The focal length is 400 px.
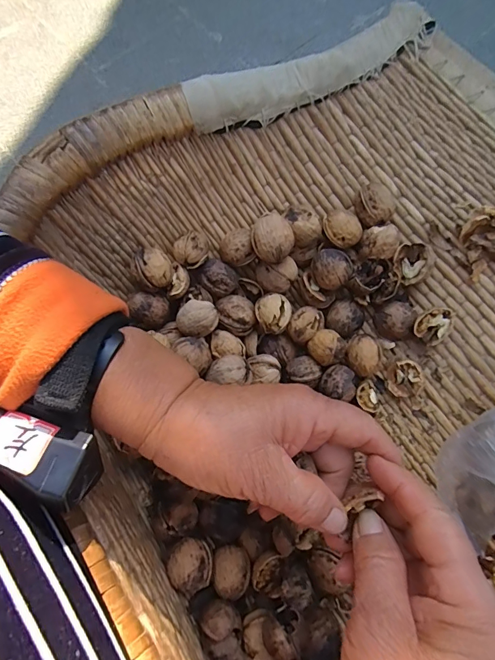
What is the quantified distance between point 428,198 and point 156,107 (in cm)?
23.7

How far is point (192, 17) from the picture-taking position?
1103 mm

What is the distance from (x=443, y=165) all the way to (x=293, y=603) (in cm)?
36.7

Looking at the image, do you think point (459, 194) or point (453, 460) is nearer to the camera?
point (453, 460)

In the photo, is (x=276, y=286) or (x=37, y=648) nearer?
(x=37, y=648)

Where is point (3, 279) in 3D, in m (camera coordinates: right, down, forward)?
(-0.119, -0.024, 0.194)

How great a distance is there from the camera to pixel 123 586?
0.224 m

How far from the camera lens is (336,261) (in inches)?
12.59

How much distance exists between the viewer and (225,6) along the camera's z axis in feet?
3.610

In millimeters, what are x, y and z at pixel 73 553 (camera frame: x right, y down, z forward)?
(-84, 108, 192)

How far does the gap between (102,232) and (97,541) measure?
0.718ft

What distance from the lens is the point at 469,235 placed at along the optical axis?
0.326 m

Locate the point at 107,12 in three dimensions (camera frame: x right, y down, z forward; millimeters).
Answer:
(-398, -901, 1132)

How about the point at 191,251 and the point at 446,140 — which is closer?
the point at 191,251

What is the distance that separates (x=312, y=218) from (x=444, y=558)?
0.245 metres

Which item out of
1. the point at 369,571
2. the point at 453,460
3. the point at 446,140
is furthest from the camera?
the point at 446,140

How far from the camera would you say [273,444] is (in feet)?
0.635

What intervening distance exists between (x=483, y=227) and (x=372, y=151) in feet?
0.377

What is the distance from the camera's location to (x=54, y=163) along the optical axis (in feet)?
0.913

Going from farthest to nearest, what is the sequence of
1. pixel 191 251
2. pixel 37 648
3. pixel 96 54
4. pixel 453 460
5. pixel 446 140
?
pixel 96 54 → pixel 446 140 → pixel 191 251 → pixel 453 460 → pixel 37 648

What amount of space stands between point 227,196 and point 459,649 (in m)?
0.320

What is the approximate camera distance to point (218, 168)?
13.22 inches

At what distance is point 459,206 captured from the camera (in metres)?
0.341
